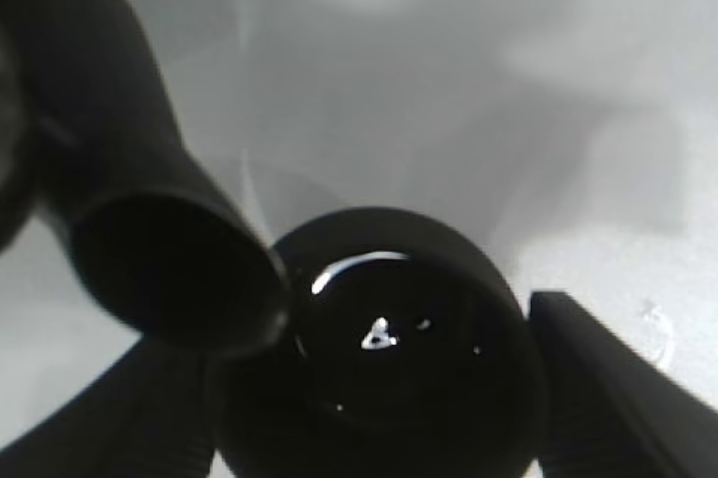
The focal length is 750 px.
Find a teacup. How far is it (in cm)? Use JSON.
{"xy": [390, 450], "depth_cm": 12.7}
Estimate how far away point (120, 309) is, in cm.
6.5
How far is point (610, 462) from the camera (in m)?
0.072
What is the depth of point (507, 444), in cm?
10.6
